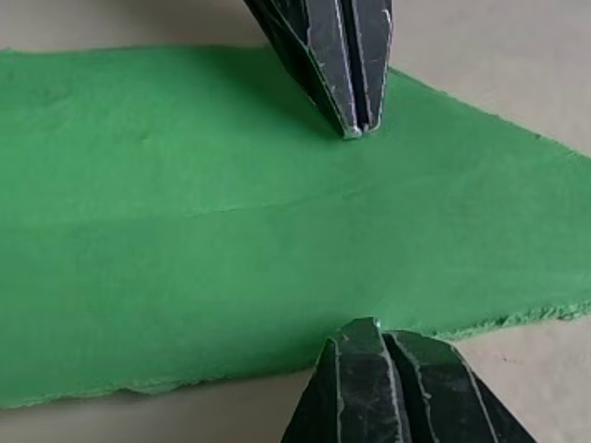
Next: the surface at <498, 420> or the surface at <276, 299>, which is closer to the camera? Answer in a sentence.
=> That would be the surface at <498, 420>.
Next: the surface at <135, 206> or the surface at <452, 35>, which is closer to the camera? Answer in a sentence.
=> That would be the surface at <135, 206>.
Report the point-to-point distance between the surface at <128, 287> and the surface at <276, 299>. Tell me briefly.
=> Around 2.4 centimeters.
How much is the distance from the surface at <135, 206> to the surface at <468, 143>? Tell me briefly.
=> Roughly 6.2 centimeters.
